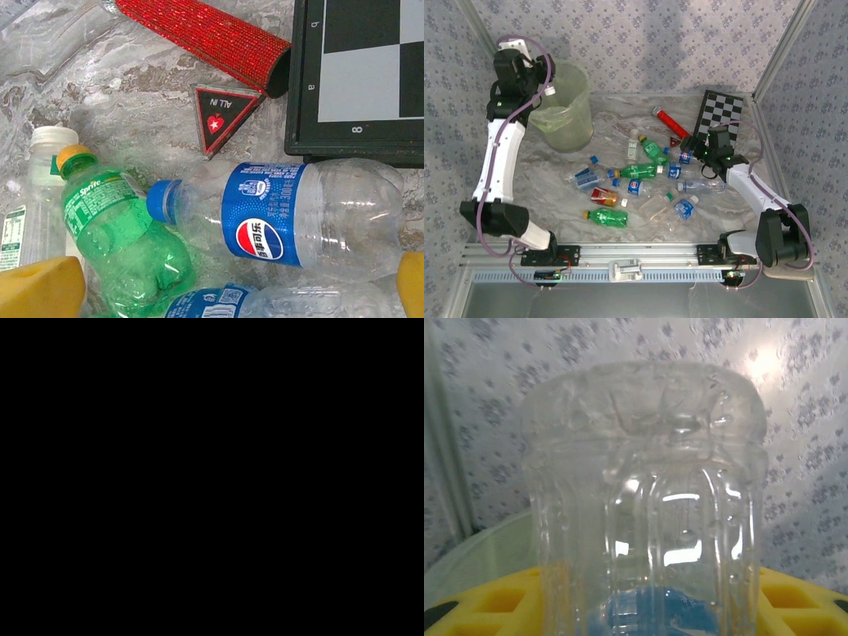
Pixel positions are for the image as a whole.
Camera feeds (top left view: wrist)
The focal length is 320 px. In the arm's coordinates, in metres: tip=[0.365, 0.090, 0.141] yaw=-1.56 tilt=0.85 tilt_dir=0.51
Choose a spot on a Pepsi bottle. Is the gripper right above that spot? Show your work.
Pepsi bottle: pixel (302, 214)
Spot straight below the gripper: (311, 258)
Gap right in the image ≈ -0.001 m
Gap up in the image ≈ 0.020 m
Image right, in the arm's axes = (cos(yaw), sin(yaw)) = (cos(-1.56), sin(-1.56)) = (0.011, -1.000)
Image up, in the arm's axes = (-sin(yaw), cos(yaw)) = (1.000, 0.011)
Move = gap right × image right + gap up × image up = -0.001 × (0.011, -1.000) + 0.020 × (1.000, 0.011) = (0.020, 0.001) m
New position = tip + move = (0.365, 0.090) + (0.020, 0.001) = (0.385, 0.091) m
Distance to move = √(0.020² + 0.001²) = 0.02002 m
Lined up (within 0.02 m)? 0.02002 ≥ 0.02, so no
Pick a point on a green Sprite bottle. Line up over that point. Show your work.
Green Sprite bottle: pixel (115, 231)
Spot straight below the gripper: (311, 258)
Gap right in the image ≈ -0.131 m
Gap up in the image ≈ 0.015 m
Image right, in the arm's axes = (cos(yaw), sin(yaw)) = (cos(-1.56), sin(-1.56)) = (0.011, -1.000)
Image up, in the arm's axes = (-sin(yaw), cos(yaw)) = (1.000, 0.011)
Move = gap right × image right + gap up × image up = -0.131 × (0.011, -1.000) + 0.015 × (1.000, 0.011) = (0.014, 0.131) m
New position = tip + move = (0.365, 0.090) + (0.014, 0.131) = (0.379, 0.221) m
Distance to move = √(0.014² + 0.131²) = 0.132 m
Lined up to begin with (within 0.02 m)? 0.132 ≥ 0.02, so no
